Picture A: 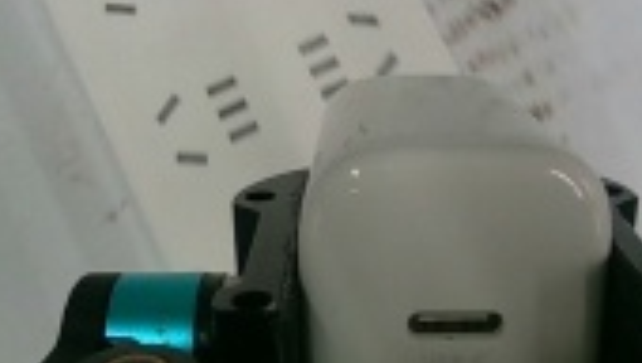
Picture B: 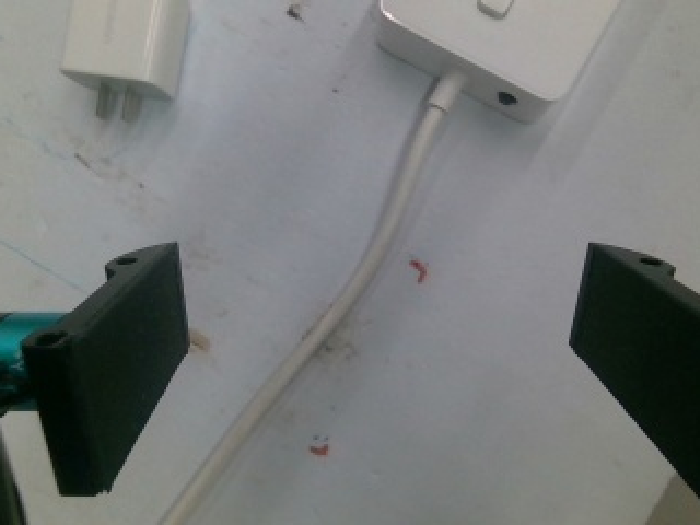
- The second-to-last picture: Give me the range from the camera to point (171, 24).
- 8.3 inches
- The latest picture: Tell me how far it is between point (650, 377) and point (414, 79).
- 6.9 inches
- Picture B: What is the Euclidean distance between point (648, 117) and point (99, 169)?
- 10.2 inches
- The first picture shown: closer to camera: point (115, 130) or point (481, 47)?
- point (115, 130)
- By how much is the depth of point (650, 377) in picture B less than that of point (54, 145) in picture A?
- 5.8 inches
